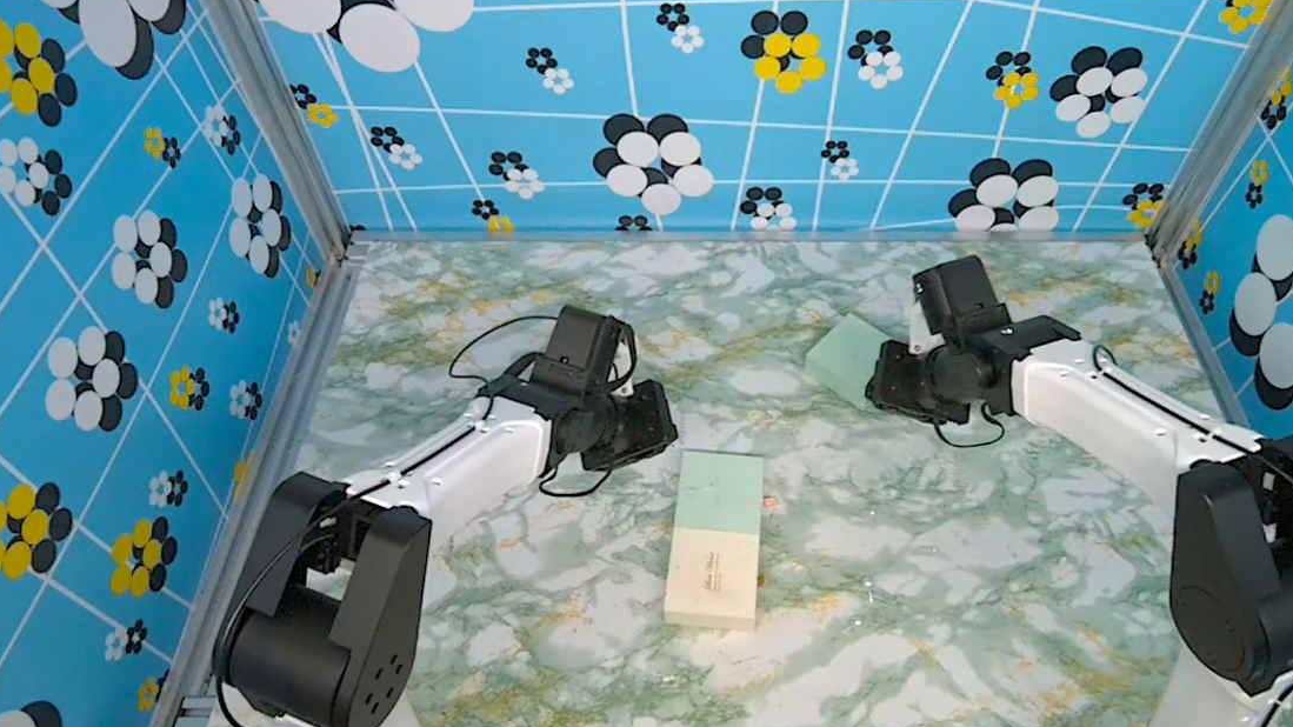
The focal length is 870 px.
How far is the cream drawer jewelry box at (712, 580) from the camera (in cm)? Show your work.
Endpoints: (663, 574), (760, 585)
Physical size ~ 10.0 cm
Size in the image = sqrt((760 - 663)**2 + (585 - 574)**2) = 98 px
Distance from the camera = focal length * physical size / size in the image = 870 * 10.0 / 98 = 88.8 cm
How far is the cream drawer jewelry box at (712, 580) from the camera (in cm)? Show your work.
Endpoints: (706, 629), (717, 532)
Physical size ~ 9.5 cm
Size in the image = sqrt((717 - 706)**2 + (629 - 532)**2) = 98 px
Distance from the camera = focal length * physical size / size in the image = 870 * 9.5 / 98 = 84.3 cm
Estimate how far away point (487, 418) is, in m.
0.64
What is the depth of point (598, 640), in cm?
87.6
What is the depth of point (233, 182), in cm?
102.2
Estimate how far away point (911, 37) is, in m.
1.03
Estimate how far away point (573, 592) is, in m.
0.91
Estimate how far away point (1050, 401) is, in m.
0.64
